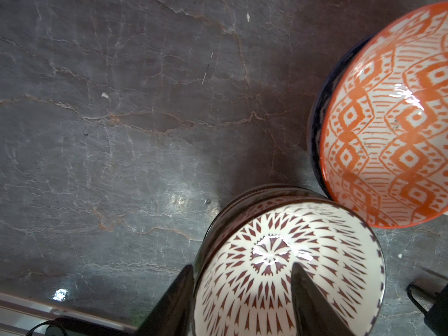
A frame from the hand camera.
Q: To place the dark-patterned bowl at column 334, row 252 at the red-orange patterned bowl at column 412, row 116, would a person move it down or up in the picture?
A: up
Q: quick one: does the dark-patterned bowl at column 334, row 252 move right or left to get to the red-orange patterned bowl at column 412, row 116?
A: right
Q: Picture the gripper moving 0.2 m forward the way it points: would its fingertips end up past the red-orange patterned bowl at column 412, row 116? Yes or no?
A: yes
